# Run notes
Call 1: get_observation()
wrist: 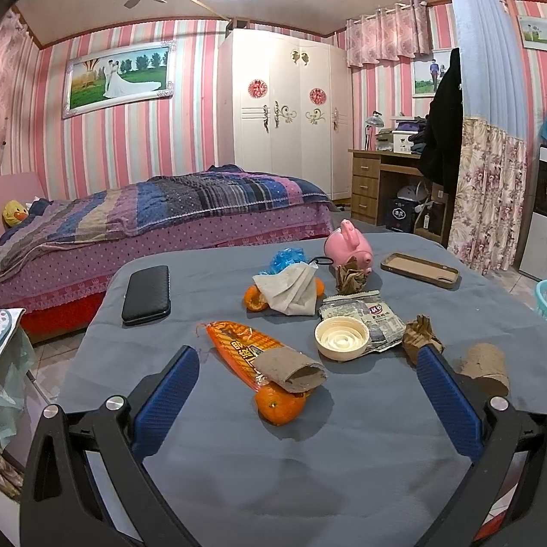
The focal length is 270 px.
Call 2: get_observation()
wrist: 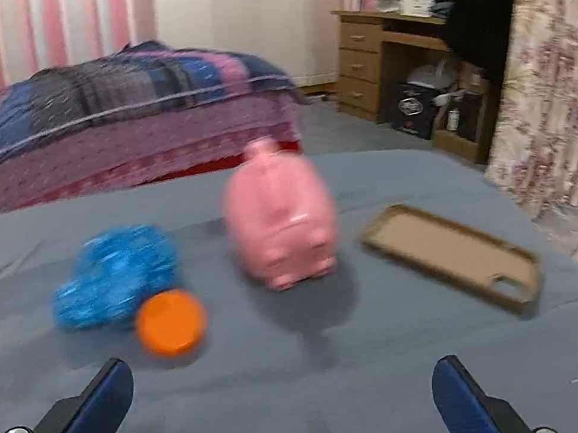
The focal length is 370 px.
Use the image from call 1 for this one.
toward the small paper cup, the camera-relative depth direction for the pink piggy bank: closer
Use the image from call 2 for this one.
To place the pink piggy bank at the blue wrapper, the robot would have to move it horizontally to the left in the image.
